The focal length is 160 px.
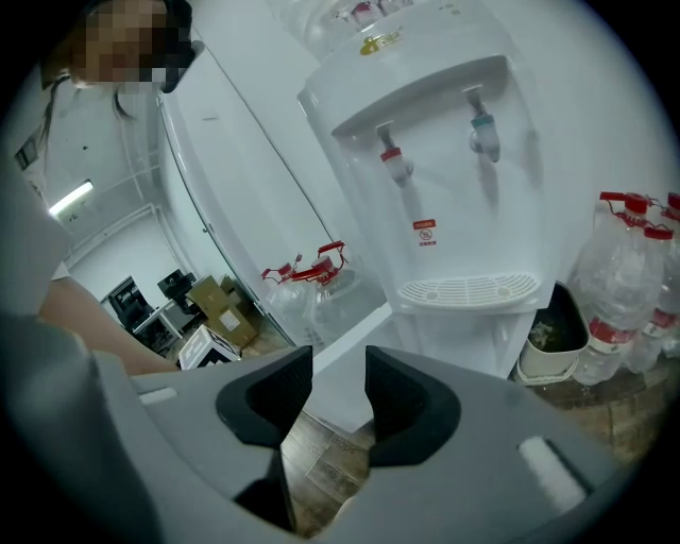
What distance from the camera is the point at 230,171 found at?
24.48 inches

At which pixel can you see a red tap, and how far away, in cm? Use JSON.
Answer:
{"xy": [394, 166], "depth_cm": 16.4}

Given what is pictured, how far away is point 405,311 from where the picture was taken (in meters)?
0.302

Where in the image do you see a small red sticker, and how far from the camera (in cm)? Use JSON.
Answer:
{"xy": [423, 233], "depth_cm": 23.2}

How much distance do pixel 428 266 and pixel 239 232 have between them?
2.479 ft

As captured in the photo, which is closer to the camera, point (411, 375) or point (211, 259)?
point (411, 375)

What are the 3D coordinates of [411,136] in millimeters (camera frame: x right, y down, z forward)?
(93, -170, 159)

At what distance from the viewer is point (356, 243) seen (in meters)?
0.596

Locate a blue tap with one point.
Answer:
[485,138]

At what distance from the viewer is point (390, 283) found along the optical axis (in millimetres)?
288

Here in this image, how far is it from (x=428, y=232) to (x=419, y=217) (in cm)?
2.8

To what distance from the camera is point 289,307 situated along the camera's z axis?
652 mm

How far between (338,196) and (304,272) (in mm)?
302

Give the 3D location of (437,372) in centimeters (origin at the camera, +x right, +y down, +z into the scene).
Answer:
(4.9, 5.1, 6.4)

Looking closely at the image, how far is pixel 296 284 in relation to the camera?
63.2 cm

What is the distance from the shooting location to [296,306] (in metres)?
0.635

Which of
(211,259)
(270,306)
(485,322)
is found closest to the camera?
(485,322)

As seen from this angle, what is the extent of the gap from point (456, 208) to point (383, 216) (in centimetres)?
10.9

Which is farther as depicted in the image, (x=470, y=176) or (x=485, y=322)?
(x=485, y=322)

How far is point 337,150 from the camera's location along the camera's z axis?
200 millimetres
